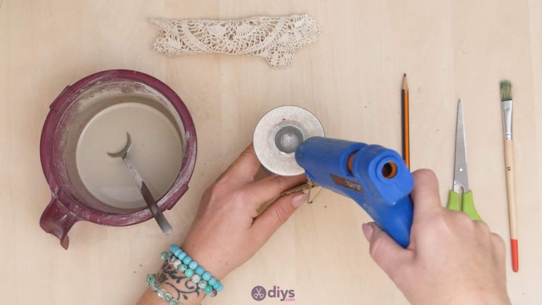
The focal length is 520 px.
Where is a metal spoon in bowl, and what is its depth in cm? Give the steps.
Position in the image: (143, 188)
Edge pixels: (127, 132), (168, 233)
Span in pixels = √((168 − 127)² + (233 − 132)²) = 109 px
True span ≈ 10.2 cm
Depth = focal length × true span / span in pixels = 520 × 10.2 / 109 = 48.7 cm
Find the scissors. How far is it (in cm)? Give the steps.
Position in the image: (461, 173)
Edge pixels: (459, 100), (472, 219)
Span in pixels = √((472 − 459)² + (219 − 100)²) = 120 px
True span ≈ 12.6 cm
Depth = focal length × true span / span in pixels = 520 × 12.6 / 120 = 54.6 cm
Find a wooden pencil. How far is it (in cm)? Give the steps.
Position in the image: (405, 122)
Edge pixels: (403, 74), (407, 167)
Span in pixels = √((407 − 403)² + (167 − 74)²) = 93 px
True span ≈ 9.6 cm
Depth = focal length × true span / span in pixels = 520 × 9.6 / 93 = 53.7 cm
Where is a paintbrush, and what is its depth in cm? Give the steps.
Position in the image: (510, 169)
Edge pixels: (505, 80), (515, 270)
Span in pixels = √((515 − 505)² + (270 − 80)²) = 190 px
True span ≈ 20.0 cm
Depth = focal length × true span / span in pixels = 520 × 20.0 / 190 = 54.7 cm
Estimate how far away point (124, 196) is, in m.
0.52
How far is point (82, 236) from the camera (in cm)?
53.7
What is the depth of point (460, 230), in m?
0.40
